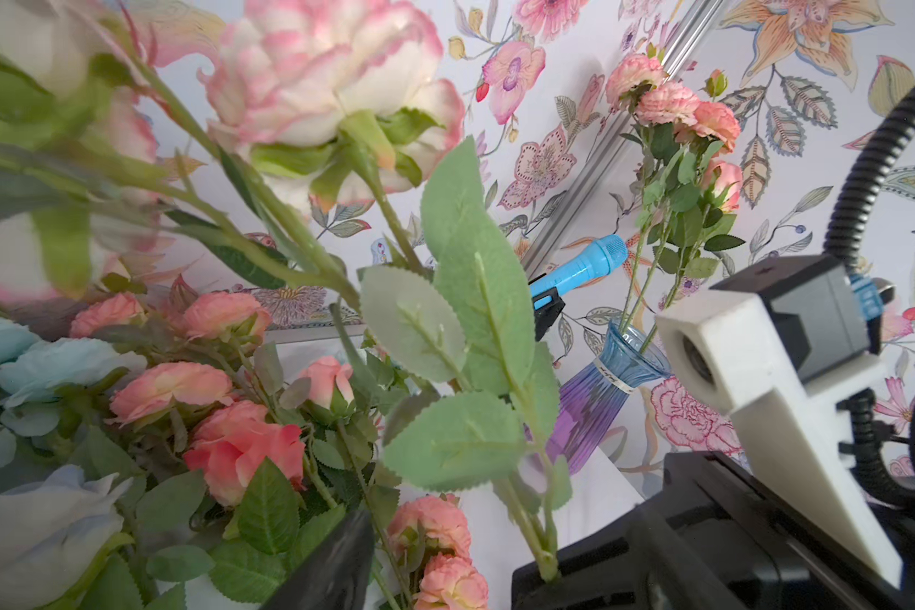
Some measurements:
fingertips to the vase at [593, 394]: 426 millimeters.
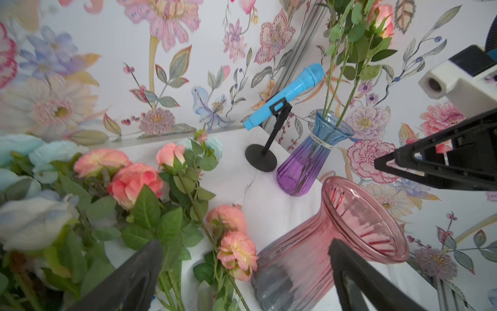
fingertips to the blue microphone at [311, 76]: 423 millimeters.
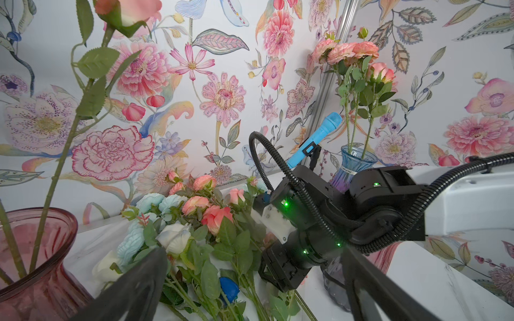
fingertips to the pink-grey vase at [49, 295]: 238 millimeters.
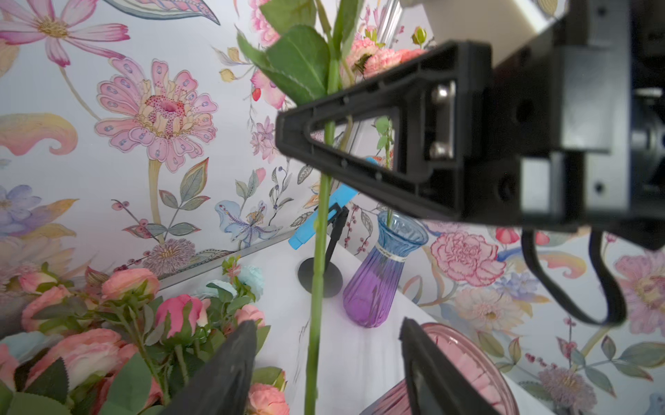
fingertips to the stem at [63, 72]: 367 millimeters.
